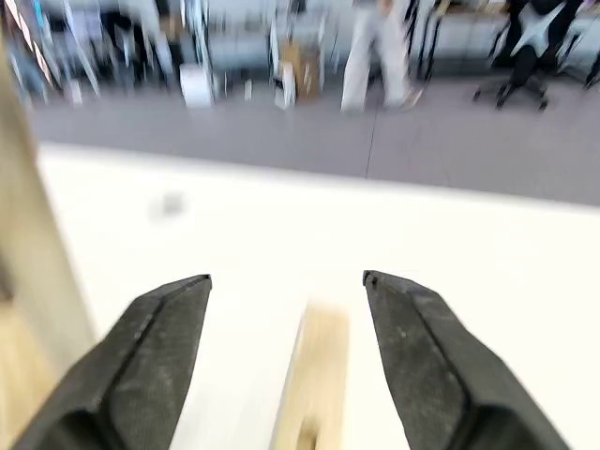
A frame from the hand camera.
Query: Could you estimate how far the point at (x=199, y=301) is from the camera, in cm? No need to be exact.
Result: 9 centimetres
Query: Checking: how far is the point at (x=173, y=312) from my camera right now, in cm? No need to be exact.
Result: 7 centimetres
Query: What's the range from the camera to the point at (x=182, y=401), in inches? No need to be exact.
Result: 3 inches
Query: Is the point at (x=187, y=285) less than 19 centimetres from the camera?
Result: yes
